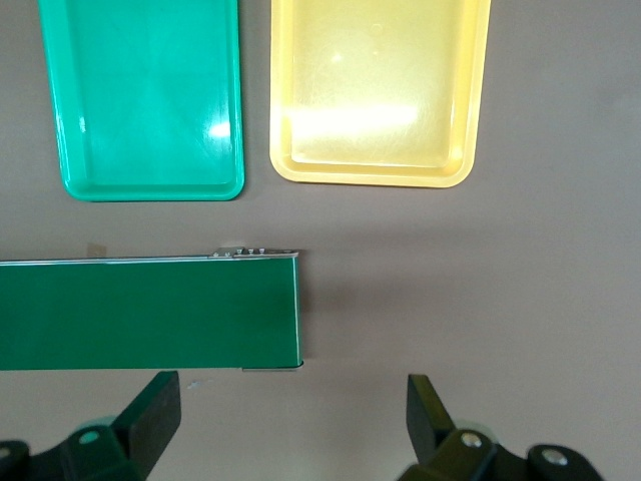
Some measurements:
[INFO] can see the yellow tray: Yes.
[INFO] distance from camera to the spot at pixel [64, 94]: 51.5 cm.
